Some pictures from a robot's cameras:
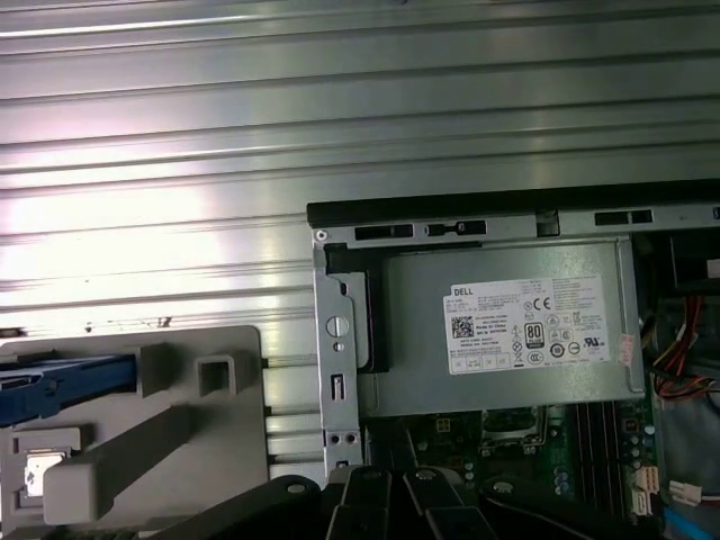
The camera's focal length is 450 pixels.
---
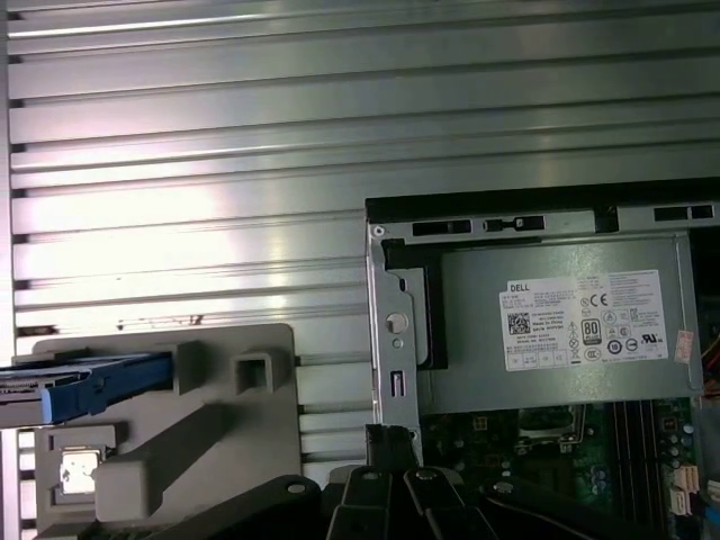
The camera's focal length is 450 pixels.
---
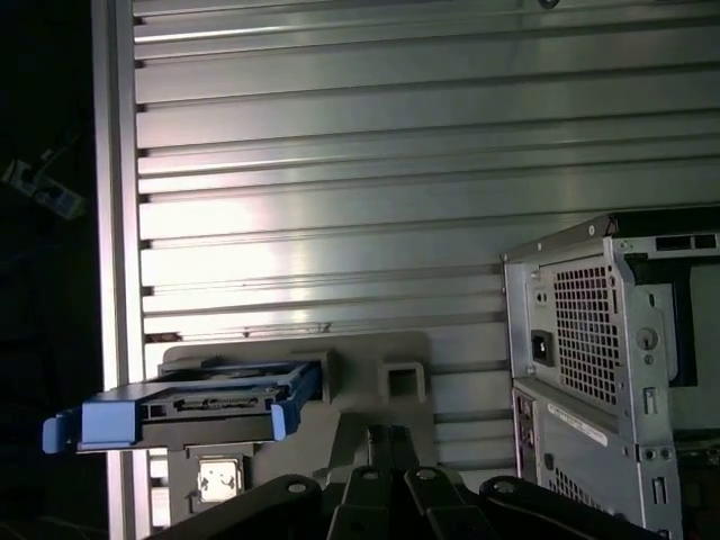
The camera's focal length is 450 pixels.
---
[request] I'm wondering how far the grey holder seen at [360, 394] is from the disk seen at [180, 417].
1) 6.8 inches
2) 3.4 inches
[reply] 1)
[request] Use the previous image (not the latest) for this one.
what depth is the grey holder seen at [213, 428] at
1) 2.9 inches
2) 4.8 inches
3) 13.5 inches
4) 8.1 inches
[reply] 3)
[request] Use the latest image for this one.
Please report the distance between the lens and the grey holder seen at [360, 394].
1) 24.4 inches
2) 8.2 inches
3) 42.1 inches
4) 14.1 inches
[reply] 4)
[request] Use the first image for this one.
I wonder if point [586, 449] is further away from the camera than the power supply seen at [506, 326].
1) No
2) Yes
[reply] 2)
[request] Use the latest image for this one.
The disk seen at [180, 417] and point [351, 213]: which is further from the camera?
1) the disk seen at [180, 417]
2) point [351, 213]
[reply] 2)
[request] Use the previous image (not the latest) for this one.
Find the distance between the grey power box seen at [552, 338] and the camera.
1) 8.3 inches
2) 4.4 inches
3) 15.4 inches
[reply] 1)
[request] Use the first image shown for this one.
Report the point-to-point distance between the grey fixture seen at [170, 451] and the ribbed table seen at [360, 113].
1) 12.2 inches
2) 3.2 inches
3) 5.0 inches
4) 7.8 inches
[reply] 1)
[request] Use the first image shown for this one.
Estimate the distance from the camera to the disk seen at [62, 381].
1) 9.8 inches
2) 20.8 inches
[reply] 1)
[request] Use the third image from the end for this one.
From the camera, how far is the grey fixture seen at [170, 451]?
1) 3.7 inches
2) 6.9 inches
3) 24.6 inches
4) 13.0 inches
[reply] 4)
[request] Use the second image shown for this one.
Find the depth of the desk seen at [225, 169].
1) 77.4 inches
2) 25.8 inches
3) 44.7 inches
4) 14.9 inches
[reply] 4)
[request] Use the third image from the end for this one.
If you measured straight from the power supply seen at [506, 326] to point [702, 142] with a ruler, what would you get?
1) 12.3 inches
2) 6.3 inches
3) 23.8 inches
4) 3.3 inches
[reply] 1)
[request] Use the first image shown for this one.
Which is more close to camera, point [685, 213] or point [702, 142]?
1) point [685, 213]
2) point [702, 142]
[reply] 1)
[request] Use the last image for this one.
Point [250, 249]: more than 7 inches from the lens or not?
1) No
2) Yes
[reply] 2)
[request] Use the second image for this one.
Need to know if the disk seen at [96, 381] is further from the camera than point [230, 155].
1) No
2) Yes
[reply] 1)
